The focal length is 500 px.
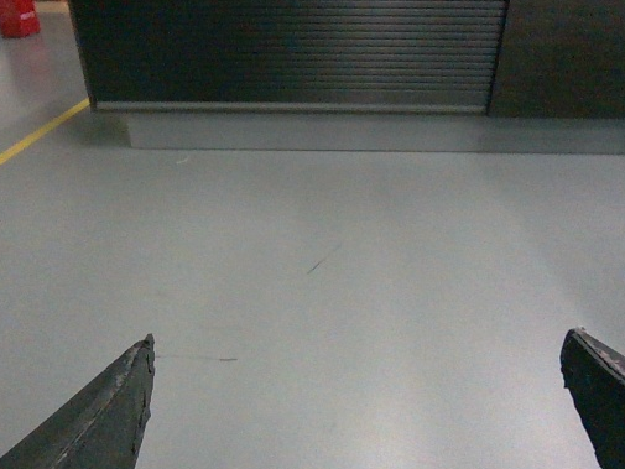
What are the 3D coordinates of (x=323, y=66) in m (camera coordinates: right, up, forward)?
(0.033, 0.507, 1.516)

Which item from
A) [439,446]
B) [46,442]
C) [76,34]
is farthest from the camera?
[76,34]

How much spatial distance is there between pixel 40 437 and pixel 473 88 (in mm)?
1627

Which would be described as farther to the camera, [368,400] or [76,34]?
[76,34]

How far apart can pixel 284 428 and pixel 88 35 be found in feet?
4.325

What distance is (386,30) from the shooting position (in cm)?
146.2

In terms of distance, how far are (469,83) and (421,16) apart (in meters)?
0.250

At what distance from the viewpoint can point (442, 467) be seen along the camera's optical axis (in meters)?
0.712

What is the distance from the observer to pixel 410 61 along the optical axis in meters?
1.502

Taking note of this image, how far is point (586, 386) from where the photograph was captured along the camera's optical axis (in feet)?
0.289

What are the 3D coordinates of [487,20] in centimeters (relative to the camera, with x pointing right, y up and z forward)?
(49.7, 61.1, 143.8)

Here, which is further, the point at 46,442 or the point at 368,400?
the point at 368,400

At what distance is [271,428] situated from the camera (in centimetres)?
76.8

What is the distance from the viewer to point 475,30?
1.454 m

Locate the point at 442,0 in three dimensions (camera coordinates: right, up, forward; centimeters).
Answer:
(36.5, 65.9, 141.9)

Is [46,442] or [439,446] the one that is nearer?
[46,442]

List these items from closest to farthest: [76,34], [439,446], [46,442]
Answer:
[46,442] < [439,446] < [76,34]

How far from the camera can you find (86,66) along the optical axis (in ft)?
5.011

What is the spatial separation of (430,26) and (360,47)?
0.672 ft

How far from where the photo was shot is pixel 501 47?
57.75 inches

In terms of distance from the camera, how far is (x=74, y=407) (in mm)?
79

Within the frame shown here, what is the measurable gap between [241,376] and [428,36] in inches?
44.14
